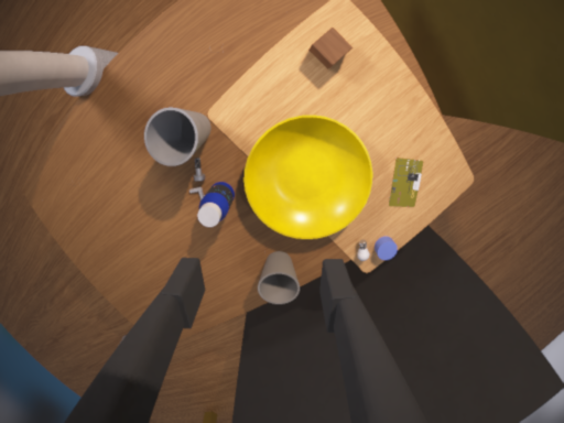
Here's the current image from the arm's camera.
depth from camera for the bowl at (308, 176)
In cm, please. Somewhere near 41.3 cm.
How far are the bowl at (308, 176) and the cup at (175, 134) from each other in cm? approx 21.4 cm
How far back from the lens is the card at (405, 182) in cm? Close to 41.9 cm.
Which is the far one, the bottle at (216, 204) or the bulb at (362, 250)? My answer is the bulb.
Find the depth of the cup at (175, 134). In cm, please. The cup at (175, 134) sits about 36.2 cm away.
